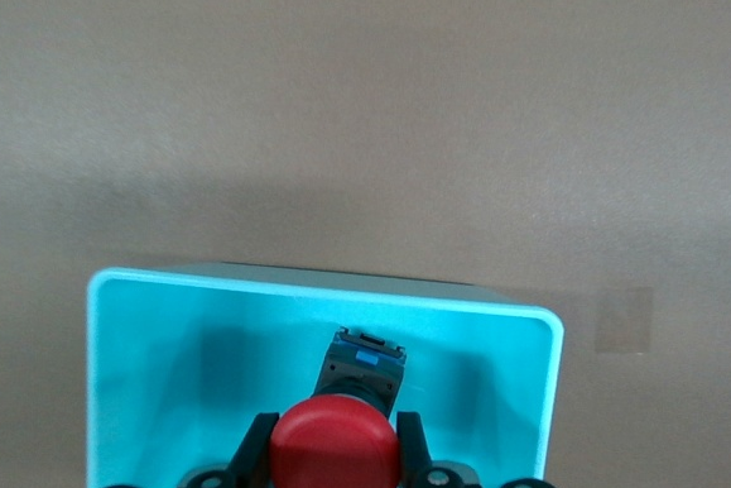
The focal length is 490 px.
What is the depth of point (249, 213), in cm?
20.9
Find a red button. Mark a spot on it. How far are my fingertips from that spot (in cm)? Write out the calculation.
Where the fingertips would meet: at (338, 441), depth ≈ 16.4 cm
Red button: at (332, 445), depth ≈ 13.6 cm
Forward = object depth - fingertip depth = 13.6 - 16.4 = -2.8 cm
Right of the fingertips ≈ 0.0 cm
Down from the fingertips ≈ -1.0 cm
Distance = √(forward² + right² + down²) = √((-2.8)² + 0.0² + (-1.0)²) = 3.0 cm
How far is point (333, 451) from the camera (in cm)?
13.6
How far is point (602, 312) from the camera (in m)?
0.208
